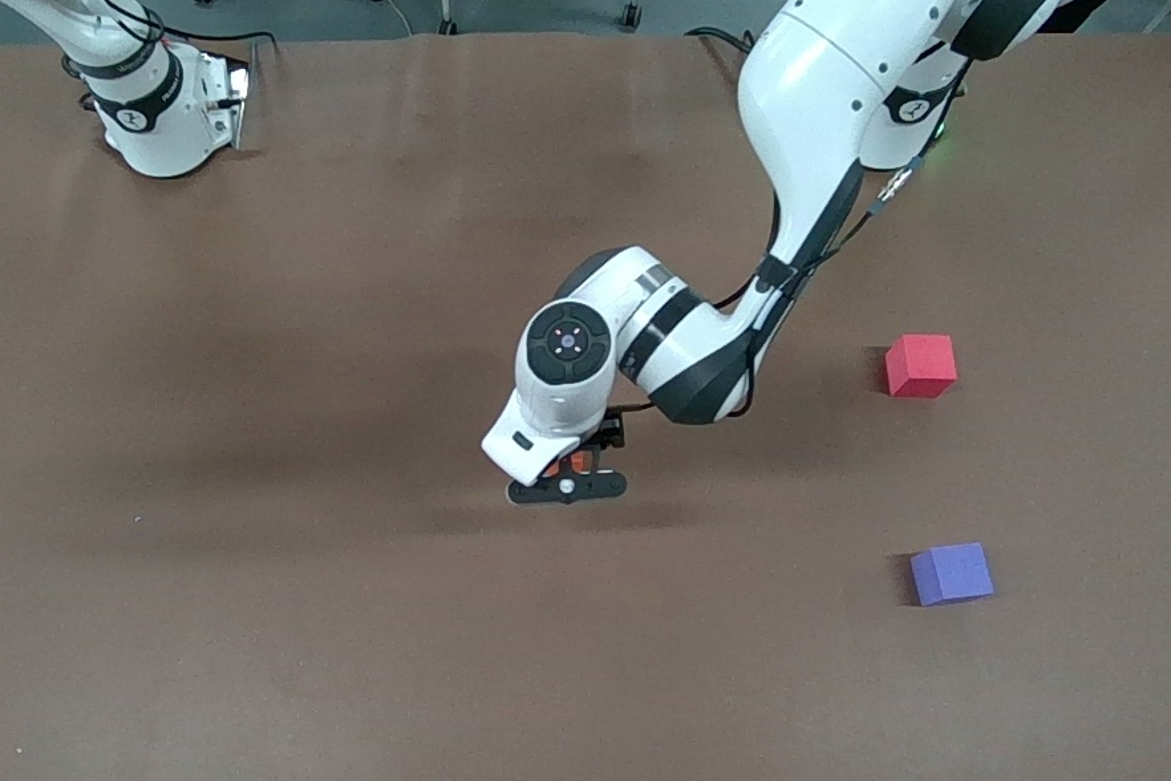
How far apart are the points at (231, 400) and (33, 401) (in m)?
0.27
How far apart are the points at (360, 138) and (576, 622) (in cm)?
78.3
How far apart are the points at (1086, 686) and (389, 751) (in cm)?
81.3
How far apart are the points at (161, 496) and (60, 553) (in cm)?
13.8
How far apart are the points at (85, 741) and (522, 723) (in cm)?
50.8
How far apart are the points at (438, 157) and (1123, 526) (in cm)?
103.4
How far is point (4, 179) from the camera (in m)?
1.30
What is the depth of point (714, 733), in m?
1.01
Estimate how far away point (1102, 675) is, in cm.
102.2
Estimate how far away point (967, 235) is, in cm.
123.8
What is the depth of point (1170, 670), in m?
1.02
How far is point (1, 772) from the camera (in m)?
1.00
